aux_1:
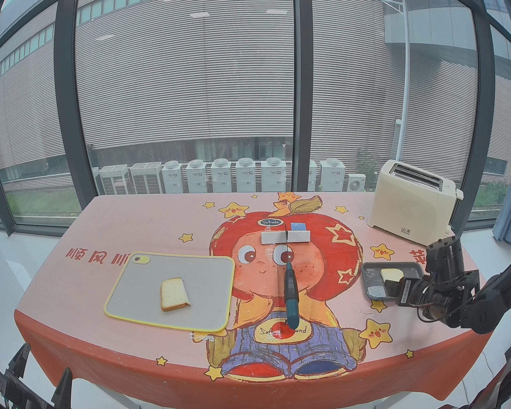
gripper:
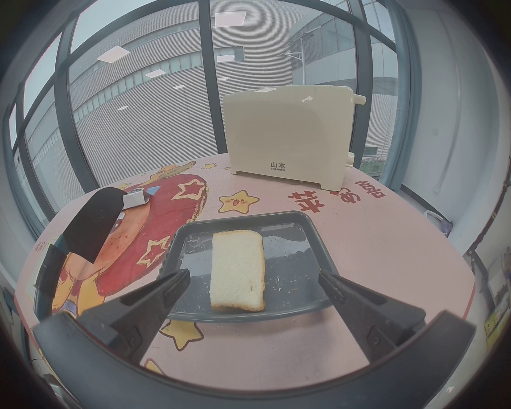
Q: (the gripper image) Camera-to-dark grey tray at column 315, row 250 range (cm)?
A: 12.9 cm
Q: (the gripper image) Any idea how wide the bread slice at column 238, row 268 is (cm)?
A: 4.2 cm
